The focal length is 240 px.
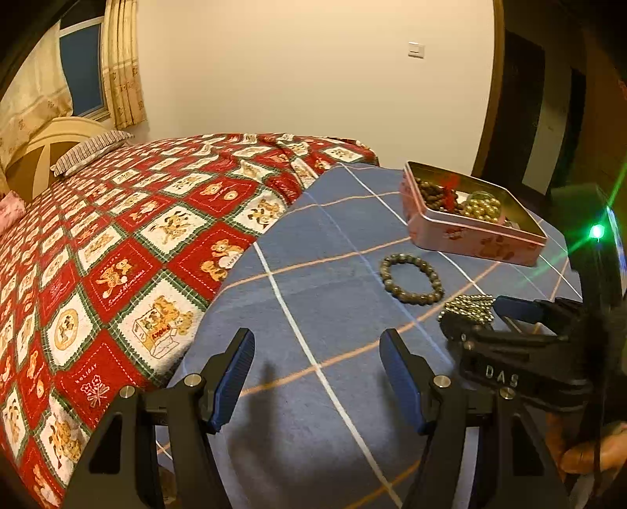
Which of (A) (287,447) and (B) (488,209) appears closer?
(A) (287,447)

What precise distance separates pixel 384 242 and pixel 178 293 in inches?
8.56

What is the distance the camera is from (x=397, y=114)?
1126mm

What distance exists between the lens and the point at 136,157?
0.671 meters

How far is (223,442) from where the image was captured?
10.5 cm

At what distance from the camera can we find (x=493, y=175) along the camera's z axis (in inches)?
67.91

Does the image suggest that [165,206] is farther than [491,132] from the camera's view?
No

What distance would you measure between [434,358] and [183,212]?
333 millimetres

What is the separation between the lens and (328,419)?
12.0 cm

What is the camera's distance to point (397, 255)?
22.9 cm

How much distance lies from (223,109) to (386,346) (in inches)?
80.95

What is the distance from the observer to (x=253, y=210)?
309 mm

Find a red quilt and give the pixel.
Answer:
[98, 251]

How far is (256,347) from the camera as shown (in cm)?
15.4

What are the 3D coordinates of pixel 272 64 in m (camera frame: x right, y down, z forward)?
(-0.291, -1.369, 1.154)

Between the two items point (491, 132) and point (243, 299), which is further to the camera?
point (491, 132)

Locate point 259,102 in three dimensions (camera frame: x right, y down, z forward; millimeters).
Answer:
(-402, -1190, 1379)

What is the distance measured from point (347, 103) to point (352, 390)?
4.995 ft
